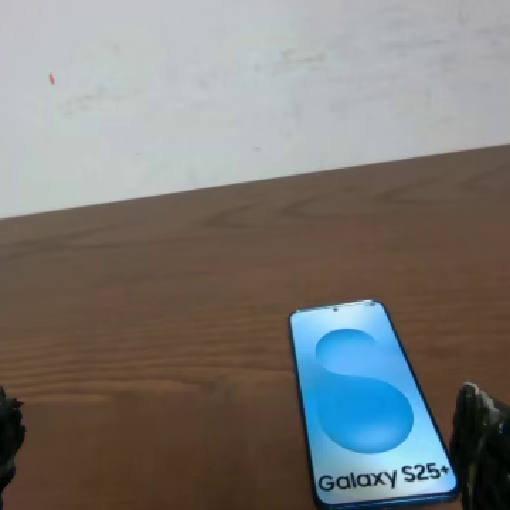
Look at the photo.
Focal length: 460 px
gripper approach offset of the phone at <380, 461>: 10 cm.
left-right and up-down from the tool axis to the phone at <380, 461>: Right 8 cm, down 14 cm.
